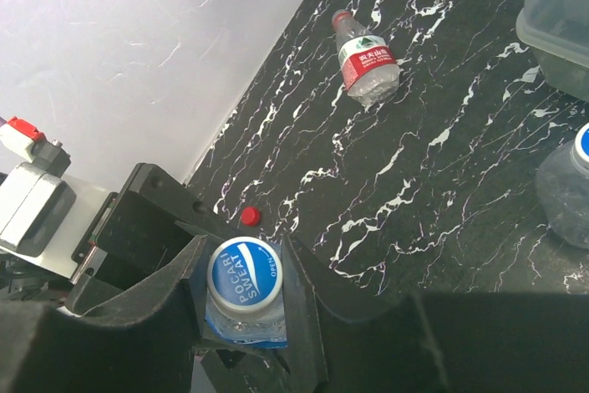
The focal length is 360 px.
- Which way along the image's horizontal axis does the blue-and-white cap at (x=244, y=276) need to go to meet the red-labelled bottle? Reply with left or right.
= right
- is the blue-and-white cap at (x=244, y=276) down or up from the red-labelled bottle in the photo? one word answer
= down
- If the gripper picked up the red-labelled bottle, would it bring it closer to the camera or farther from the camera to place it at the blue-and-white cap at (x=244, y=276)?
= closer
